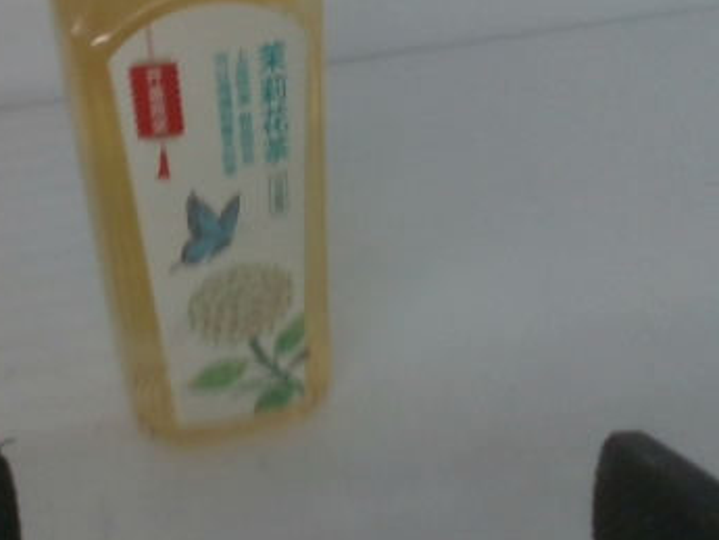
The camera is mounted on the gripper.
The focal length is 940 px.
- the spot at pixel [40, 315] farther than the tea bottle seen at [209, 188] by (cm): 11.0
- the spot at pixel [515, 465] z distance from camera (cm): 26.8
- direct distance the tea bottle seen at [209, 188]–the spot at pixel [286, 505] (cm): 9.5
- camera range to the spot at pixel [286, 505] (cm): 25.6
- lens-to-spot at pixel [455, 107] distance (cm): 44.2
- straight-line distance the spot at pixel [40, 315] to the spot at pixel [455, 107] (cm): 21.6
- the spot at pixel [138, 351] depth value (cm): 24.7
